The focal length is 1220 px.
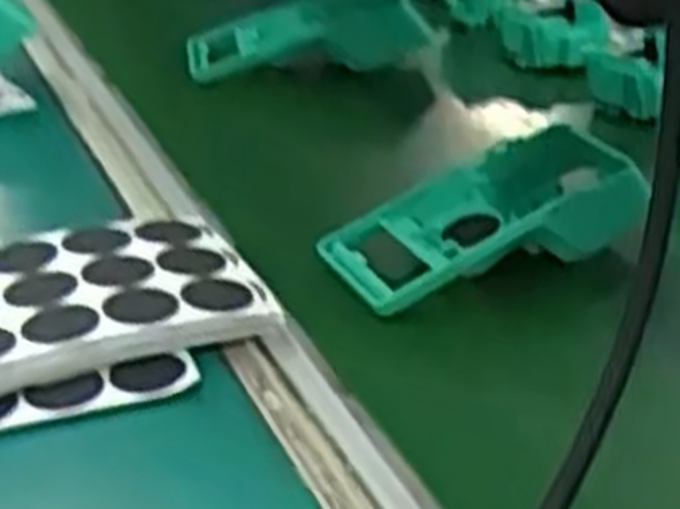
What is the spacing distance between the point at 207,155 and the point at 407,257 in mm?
382

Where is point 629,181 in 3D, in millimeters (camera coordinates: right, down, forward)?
(168, -43, 704)

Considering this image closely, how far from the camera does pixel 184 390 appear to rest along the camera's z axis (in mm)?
584

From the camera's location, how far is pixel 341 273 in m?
0.698

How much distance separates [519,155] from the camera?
0.737 meters

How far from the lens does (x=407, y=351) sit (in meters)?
0.651

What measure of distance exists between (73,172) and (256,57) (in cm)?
22.6

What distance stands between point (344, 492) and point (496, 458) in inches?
5.98

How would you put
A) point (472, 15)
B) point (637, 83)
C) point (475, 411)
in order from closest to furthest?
point (475, 411) → point (637, 83) → point (472, 15)

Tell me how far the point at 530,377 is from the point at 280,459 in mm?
151

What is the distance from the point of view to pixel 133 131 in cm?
88.0

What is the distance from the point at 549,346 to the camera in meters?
0.641

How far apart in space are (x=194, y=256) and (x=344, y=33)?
1.224ft

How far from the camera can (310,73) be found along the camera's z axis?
100.6 centimetres

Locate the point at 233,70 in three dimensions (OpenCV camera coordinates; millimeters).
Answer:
(-82, -145, 1016)

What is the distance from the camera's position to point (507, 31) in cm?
103.6

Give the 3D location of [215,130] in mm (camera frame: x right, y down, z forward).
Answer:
(-98, -99, 1029)

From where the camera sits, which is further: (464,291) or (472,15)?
(472,15)

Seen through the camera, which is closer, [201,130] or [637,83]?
[637,83]

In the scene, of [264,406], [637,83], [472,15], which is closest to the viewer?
[264,406]

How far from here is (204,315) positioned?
0.608 meters

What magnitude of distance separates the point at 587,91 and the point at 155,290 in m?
0.444
